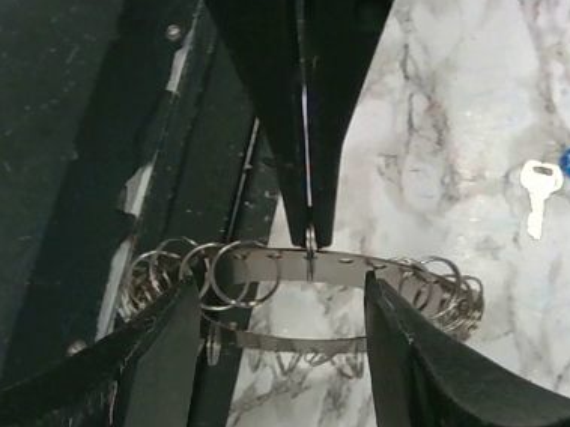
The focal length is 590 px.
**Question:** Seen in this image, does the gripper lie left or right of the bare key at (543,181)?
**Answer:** left

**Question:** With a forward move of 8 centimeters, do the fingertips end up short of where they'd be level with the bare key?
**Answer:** yes

